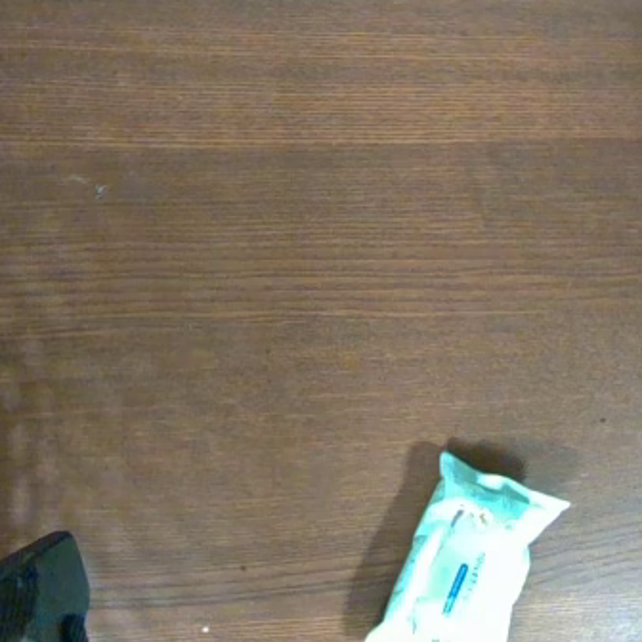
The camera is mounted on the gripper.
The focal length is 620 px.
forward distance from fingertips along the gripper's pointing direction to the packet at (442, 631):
17.0 cm
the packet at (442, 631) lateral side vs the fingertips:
Right
